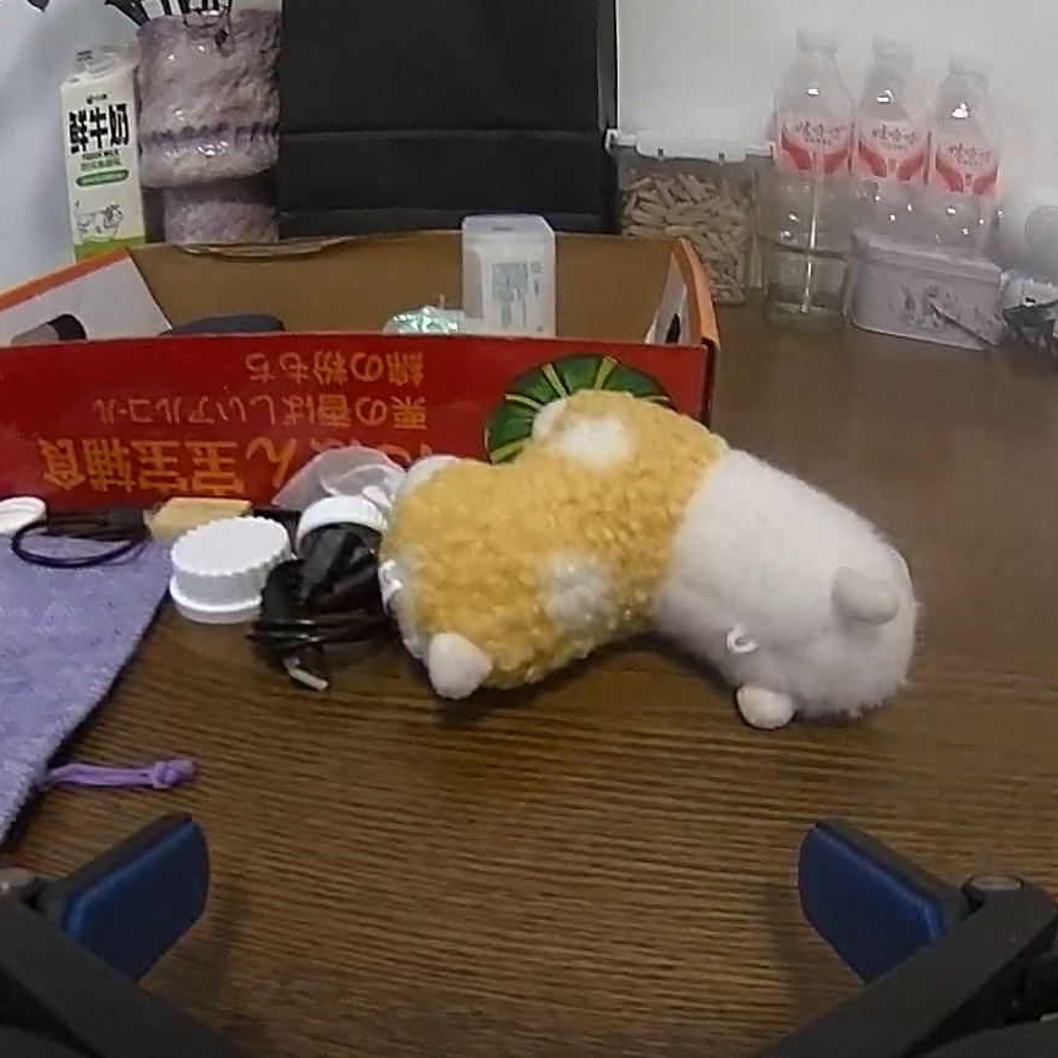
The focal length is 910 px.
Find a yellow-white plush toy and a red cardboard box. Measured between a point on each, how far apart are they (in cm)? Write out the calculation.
Yellow-white plush toy: at (624, 524), depth ≈ 22.6 cm
Red cardboard box: at (108, 418), depth ≈ 30.2 cm
Gap across the image ≈ 18.0 cm
Depth gap = 30.2 − 22.6 = 7.6 cm
Straight-line distance = √(gap across the image² + depth gap²) = √(18.0² + 7.6²) = 19.5 cm
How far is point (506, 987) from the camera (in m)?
0.162
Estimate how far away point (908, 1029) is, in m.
0.063
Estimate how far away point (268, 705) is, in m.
0.234
